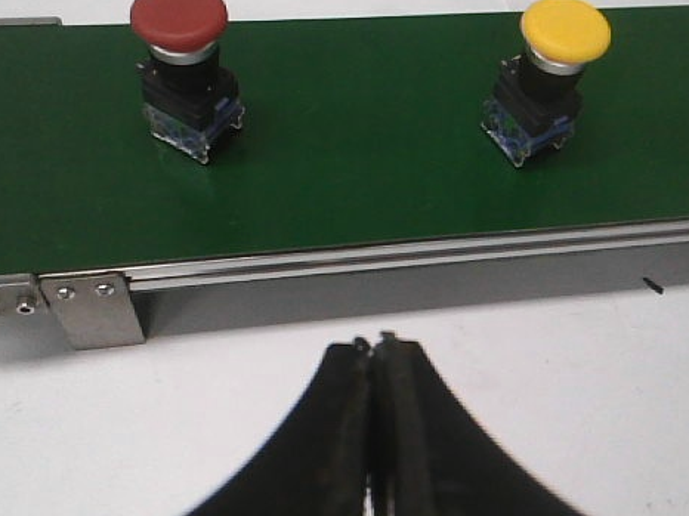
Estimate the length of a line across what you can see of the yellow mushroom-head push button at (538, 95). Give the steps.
Real span ≈ 8.3 cm
Opposite edges: (510, 160), (580, 0)
Span in pixels = sqrt((580 - 510)^2 + (160 - 0)^2) = 175 px
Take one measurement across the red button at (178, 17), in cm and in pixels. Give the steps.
Real span ≈ 3.6 cm
Opposite edges: (130, 17), (226, 17)
Span in pixels = 226 - 130 = 96 px
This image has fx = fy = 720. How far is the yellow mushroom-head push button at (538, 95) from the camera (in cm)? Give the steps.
Depth = focal length * real span / span in pixels = 720 * 8.3 / 175 = 34.1 cm
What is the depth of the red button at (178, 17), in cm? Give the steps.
Depth = focal length * real span / span in pixels = 720 * 3.6 / 96 = 27.0 cm
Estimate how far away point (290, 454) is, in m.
0.082
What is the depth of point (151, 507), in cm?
32.0
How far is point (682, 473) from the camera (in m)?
0.351
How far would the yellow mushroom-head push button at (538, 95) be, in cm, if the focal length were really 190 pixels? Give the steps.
Depth = focal length * real span / span in pixels = 190 * 8.3 / 175 = 9.0 cm
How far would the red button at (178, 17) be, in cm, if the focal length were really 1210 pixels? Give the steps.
Depth = focal length * real span / span in pixels = 1210 * 3.6 / 96 = 45.4 cm
